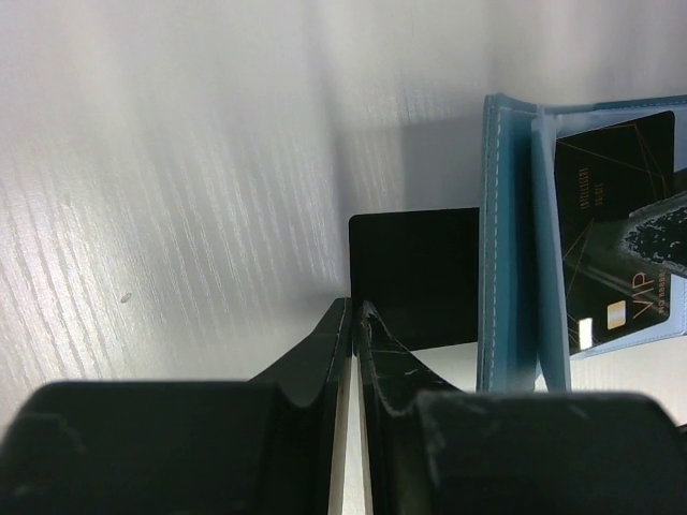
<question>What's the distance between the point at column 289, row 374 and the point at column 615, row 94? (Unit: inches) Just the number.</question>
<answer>6.5</answer>
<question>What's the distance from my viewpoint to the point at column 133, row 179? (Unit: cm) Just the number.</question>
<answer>12.7</answer>
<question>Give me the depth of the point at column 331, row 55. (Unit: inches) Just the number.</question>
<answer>5.2</answer>
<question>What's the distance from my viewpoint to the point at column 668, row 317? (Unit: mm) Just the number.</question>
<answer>173</answer>
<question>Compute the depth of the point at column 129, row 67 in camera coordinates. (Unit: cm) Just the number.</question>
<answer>12.1</answer>
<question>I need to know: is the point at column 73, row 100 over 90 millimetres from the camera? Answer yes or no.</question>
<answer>yes</answer>
